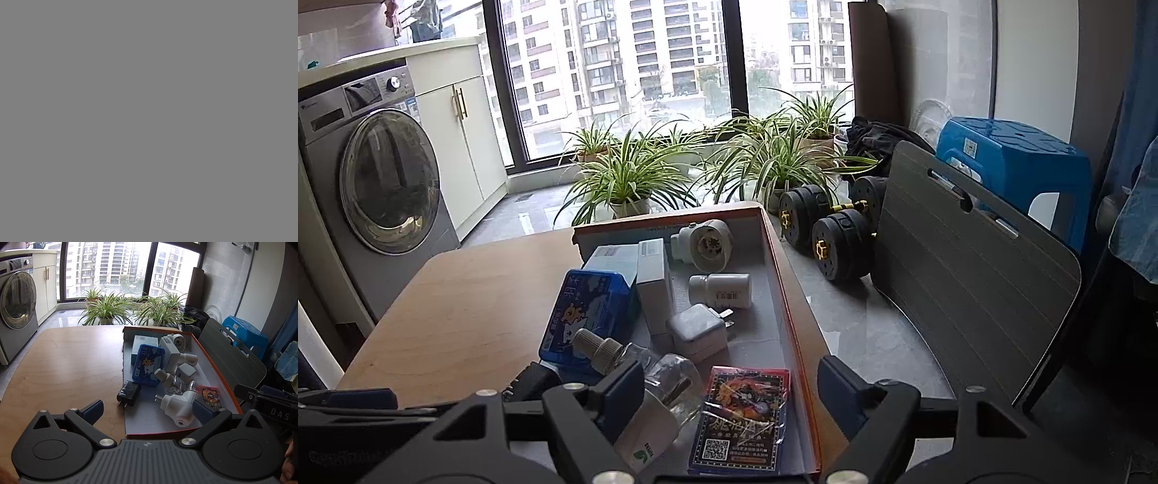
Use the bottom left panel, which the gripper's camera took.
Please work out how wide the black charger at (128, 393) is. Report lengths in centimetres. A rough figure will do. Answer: Roughly 3 centimetres.
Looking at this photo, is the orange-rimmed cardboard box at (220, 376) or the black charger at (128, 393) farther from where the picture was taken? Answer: The orange-rimmed cardboard box.
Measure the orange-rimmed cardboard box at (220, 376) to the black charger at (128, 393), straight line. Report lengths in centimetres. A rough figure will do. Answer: Roughly 22 centimetres.
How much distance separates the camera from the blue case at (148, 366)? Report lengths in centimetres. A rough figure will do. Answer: Roughly 29 centimetres.
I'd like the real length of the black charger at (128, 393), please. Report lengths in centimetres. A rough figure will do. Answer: Roughly 5 centimetres.
